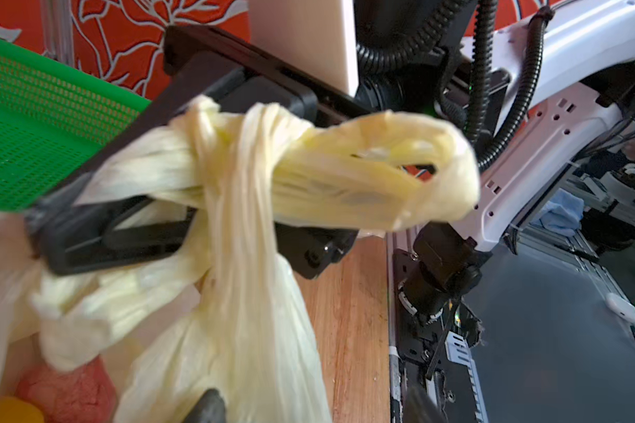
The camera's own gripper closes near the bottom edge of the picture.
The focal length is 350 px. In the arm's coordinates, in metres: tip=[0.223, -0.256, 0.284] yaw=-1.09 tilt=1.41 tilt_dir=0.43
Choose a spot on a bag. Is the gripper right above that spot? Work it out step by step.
Bag: pixel (256, 167)
Going straight down, the gripper lands at: (313, 403)
Gap right in the picture: about -0.029 m
Gap up in the picture: about 0.032 m
Picture right, in the arm's axes = (cos(yaw), sin(yaw)) = (cos(-1.09), sin(-1.09)) = (0.462, -0.887)
Picture up, in the arm's axes = (-sin(yaw), cos(yaw)) = (0.887, 0.462)
Move = gap right * picture right + gap up * picture up = -0.029 * (0.462, -0.887) + 0.032 * (0.887, 0.462) = (0.015, 0.041) m
New position = tip + move = (0.223, -0.256) + (0.015, 0.041) = (0.238, -0.215) m
Distance to move = sqrt(0.015^2 + 0.041^2) = 0.044 m
Lined up (within 0.02 m)? 0.044 >= 0.02, so no
